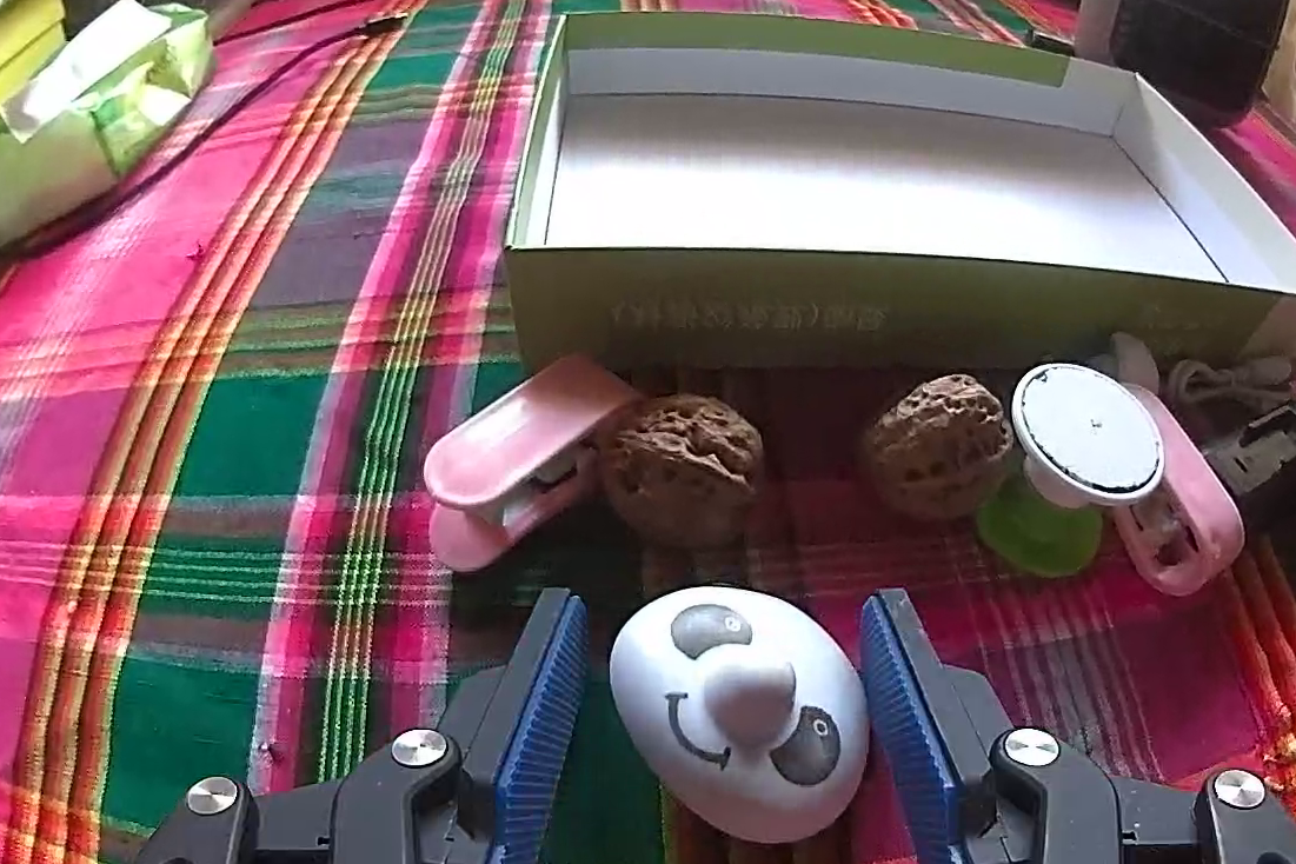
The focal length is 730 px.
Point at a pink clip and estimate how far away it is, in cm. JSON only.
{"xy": [522, 459], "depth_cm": 12.2}
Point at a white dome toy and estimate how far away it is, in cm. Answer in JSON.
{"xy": [737, 699], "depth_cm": 9.5}
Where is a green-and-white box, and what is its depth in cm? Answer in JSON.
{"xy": [731, 188], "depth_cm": 21.7}
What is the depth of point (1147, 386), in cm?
15.3
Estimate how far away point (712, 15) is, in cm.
23.2
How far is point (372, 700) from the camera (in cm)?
11.4
